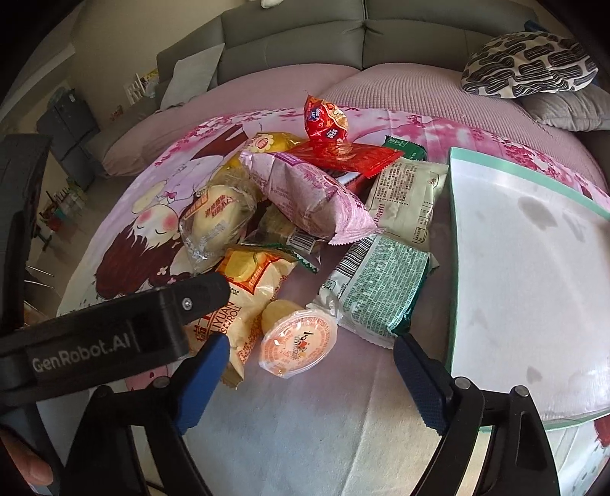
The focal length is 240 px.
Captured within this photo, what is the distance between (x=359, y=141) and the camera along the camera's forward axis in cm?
25.4

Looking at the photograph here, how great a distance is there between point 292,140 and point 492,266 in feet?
0.782

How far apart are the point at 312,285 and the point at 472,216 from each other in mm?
152

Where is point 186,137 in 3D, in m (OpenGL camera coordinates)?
(-0.257, 0.275, -0.383)

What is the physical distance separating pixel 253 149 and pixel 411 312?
20.3 centimetres

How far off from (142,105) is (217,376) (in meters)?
1.997

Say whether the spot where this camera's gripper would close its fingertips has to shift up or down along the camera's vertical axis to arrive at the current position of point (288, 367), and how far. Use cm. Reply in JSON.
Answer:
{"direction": "down", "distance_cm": 2.1}

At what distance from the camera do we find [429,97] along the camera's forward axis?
307 millimetres

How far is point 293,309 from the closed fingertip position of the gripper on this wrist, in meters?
0.018

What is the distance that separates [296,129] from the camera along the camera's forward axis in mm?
295

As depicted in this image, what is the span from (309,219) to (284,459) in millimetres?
149

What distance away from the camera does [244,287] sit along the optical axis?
14.4 centimetres

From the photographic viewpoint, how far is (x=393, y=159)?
0.171m

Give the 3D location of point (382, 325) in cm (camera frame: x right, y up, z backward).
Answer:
(3.9, -2.9, -11.7)

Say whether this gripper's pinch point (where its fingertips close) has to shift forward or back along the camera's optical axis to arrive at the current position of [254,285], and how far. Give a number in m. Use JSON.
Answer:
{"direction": "forward", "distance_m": 0.022}

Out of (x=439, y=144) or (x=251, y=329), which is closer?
(x=251, y=329)

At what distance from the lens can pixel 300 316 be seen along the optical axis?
0.120 metres

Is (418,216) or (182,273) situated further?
(182,273)

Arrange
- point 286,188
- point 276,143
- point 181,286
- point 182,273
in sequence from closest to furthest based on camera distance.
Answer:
point 181,286 → point 286,188 → point 182,273 → point 276,143

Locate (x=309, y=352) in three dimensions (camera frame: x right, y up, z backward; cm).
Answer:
(0.0, -4.9, -13.4)

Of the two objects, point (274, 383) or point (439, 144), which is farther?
point (439, 144)

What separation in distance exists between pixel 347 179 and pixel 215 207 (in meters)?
0.104

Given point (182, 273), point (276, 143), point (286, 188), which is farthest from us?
point (276, 143)

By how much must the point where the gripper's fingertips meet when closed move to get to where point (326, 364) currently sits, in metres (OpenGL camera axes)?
(0.010, -0.023, -0.010)

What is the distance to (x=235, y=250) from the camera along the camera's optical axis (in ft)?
0.535

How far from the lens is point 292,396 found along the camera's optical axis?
0.131 meters

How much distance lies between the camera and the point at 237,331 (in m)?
0.130
